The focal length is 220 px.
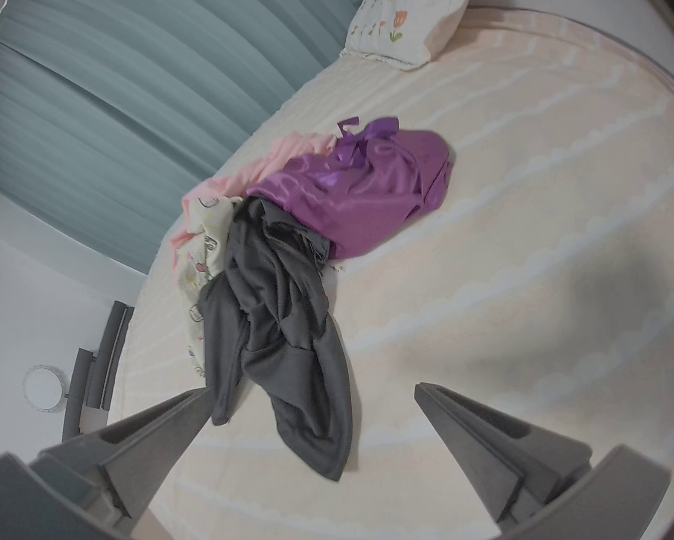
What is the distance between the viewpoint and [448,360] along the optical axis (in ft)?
0.453

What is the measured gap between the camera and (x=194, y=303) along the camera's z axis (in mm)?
248

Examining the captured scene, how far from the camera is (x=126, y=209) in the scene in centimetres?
141.4

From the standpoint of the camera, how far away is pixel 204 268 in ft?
0.828

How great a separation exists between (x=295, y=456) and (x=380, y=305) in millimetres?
157

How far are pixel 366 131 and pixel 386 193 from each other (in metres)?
0.083

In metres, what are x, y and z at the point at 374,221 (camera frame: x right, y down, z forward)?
(0.034, -0.043, 0.193)

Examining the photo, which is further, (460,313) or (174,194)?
(174,194)

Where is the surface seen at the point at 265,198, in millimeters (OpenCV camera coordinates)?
(-74, -77, 220)

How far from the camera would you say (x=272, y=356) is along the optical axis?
19.5 centimetres

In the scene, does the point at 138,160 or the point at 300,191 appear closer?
the point at 300,191

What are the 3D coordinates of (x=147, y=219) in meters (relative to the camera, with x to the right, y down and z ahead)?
(-1.725, -0.488, 1.571)

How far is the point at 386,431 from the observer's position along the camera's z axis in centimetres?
13.6

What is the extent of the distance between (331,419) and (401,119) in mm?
377

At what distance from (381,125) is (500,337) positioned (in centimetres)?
21.4

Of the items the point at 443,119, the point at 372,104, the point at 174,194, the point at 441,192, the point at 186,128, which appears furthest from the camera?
the point at 174,194

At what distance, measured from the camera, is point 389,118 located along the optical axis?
20.5cm

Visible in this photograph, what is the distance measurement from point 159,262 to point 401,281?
137.7cm

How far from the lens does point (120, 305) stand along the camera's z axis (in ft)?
5.779

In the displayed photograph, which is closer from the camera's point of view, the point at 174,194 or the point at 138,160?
the point at 138,160

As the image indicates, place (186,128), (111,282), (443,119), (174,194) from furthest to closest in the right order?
1. (111,282)
2. (174,194)
3. (186,128)
4. (443,119)

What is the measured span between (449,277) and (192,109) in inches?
63.50

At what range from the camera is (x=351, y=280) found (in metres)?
0.219
